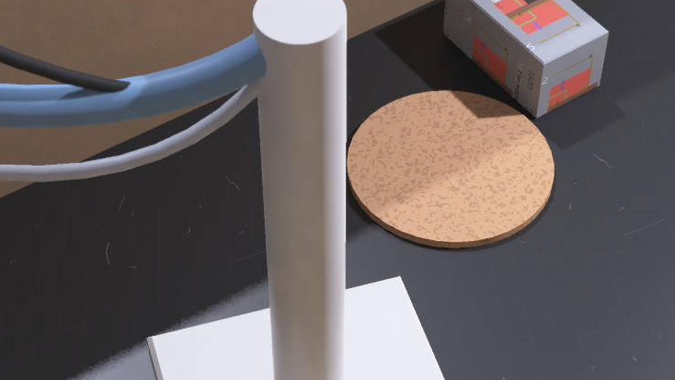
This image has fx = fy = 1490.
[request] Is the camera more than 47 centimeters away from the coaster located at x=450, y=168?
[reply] yes
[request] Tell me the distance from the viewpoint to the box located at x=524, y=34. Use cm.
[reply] 68.6
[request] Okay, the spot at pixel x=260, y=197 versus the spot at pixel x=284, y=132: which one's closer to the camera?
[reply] spot at pixel x=284, y=132
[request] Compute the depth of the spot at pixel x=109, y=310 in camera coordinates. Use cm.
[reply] 62.4
